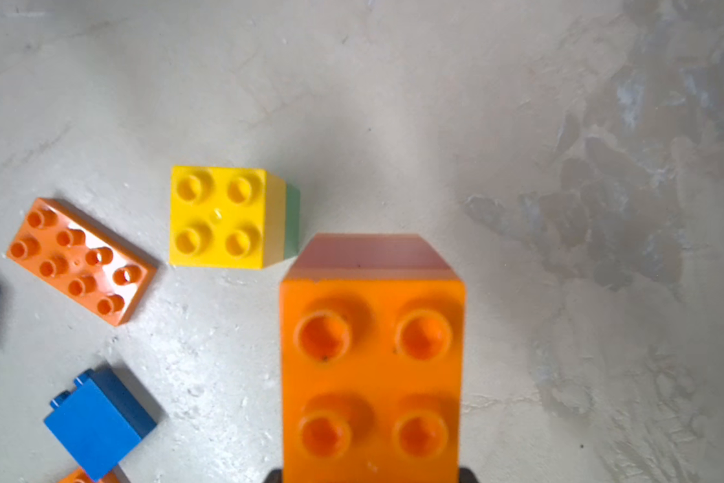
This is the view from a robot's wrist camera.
Operator: To drag a cursor across this photo from the yellow lego brick near (227, 209) to the top orange brick near (98, 270), which way would you move the mouse, right or left?
Robot: left
Operator: Which way should the camera pan to bring the top orange brick near (98, 270) to the middle of the frame: right or left?
Robot: left
